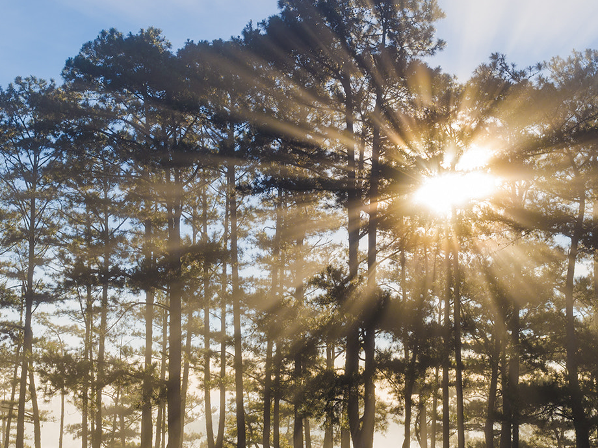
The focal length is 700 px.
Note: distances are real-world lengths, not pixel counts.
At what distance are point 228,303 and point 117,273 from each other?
264 inches

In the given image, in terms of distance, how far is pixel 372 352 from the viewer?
24304 mm

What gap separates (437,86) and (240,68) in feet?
24.2

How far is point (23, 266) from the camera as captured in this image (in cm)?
3639

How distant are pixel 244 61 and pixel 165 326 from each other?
16.9 meters

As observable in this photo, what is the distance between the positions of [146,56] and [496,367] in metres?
21.1

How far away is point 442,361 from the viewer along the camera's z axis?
27453 mm

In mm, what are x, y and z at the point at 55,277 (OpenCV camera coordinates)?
(-11702, 2583, 32920)

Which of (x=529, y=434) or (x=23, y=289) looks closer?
(x=23, y=289)

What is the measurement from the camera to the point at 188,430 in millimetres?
67962

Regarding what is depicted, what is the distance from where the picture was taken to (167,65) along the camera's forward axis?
27.2 m

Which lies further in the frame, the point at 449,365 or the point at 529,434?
the point at 529,434

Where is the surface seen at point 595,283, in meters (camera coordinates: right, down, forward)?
(13.40, 2.74, 32.35)

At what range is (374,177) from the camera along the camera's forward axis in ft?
80.5

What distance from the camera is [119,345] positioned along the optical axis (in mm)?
40167

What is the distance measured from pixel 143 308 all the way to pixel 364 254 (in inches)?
677

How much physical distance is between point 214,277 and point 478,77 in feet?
47.8

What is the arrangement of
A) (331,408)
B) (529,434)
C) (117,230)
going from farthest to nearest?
(529,434)
(117,230)
(331,408)

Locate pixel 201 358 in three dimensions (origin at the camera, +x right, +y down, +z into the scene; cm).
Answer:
(-554, 766, 3907)

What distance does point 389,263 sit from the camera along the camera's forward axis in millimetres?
32564

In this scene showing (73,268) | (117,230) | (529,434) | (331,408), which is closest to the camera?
(331,408)

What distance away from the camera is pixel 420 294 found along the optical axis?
86.3ft

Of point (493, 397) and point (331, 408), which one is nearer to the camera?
point (331, 408)
